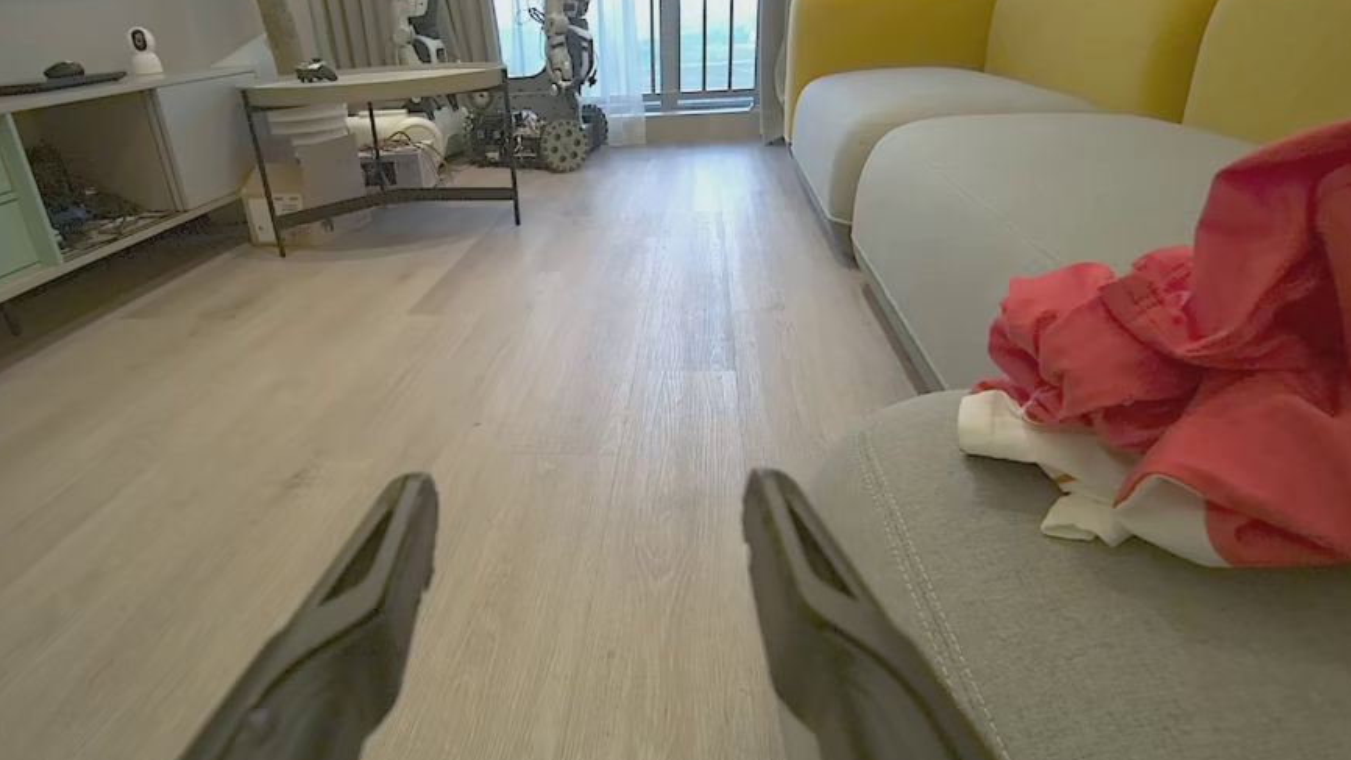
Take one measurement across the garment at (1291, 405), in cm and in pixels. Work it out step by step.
Real span ≈ 15.1 cm
Opposite edges: (1259, 149), (1312, 563)
Span in the image = √((1312 − 1259)² + (563 − 149)²) = 417 px
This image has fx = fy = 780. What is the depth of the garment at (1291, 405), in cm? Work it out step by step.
Depth = focal length × real span ÷ span in the image = 780 × 15.1 ÷ 417 = 28.2 cm
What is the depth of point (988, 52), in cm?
247.9
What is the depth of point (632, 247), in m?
2.136
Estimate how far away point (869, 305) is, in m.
1.597
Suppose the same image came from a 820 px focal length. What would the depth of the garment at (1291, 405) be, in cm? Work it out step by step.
Depth = focal length × real span ÷ span in the image = 820 × 15.1 ÷ 417 = 29.7 cm
